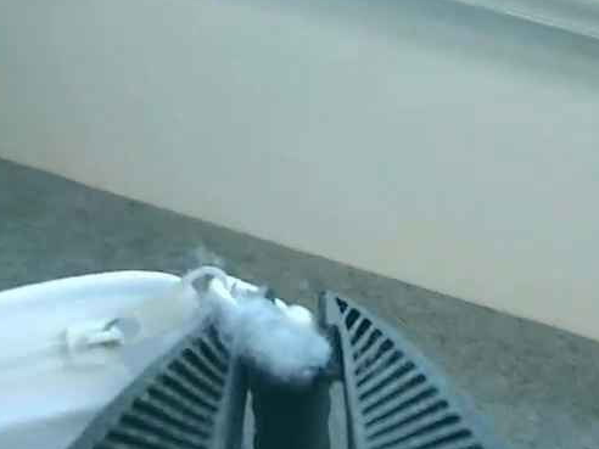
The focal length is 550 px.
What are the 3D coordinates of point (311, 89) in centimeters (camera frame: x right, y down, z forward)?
(0.9, -10.8, 43.6)

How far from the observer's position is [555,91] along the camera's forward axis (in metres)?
0.397

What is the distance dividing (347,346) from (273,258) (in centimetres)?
34.8

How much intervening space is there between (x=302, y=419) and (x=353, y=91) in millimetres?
354

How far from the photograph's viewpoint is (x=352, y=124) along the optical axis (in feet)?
1.457

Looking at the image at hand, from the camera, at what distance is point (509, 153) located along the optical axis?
42.8 centimetres

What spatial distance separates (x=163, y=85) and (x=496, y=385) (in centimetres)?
35.0

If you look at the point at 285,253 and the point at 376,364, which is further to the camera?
the point at 285,253

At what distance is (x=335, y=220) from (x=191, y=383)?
404 millimetres

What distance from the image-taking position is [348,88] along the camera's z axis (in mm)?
429

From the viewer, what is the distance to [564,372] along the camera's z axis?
1.371 feet

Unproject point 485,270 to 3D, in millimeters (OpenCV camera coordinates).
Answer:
(168, 42, 491)

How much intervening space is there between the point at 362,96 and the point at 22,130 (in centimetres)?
31.6

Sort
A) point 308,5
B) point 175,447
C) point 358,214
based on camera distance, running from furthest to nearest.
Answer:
point 358,214 > point 308,5 > point 175,447

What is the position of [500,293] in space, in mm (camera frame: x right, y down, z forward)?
(186, 64, 500)

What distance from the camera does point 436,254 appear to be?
19.42 inches

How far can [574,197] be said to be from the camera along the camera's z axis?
43.8 cm

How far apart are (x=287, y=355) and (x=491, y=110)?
36.3 cm

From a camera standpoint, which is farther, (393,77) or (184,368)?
(393,77)

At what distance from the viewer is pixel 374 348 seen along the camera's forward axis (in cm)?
10.7

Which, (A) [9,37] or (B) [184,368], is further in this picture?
(A) [9,37]

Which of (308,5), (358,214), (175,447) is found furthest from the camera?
(358,214)

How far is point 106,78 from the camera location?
0.470m
